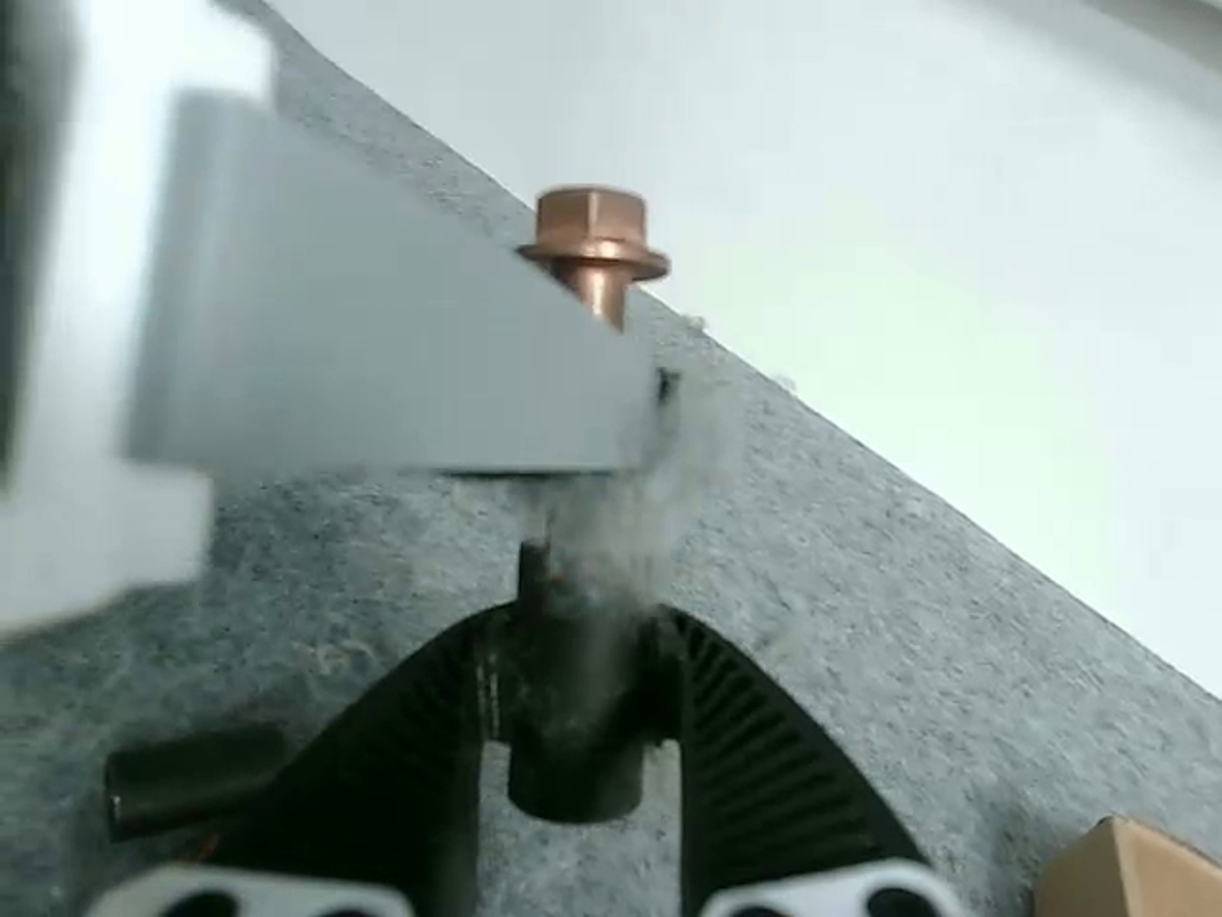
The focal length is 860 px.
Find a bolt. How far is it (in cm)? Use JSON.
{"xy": [596, 230], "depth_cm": 10.5}
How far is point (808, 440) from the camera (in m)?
0.447
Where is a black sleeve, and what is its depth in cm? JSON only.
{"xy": [575, 717], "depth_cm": 10.8}
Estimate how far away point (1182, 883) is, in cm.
25.2
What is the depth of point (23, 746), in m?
0.181
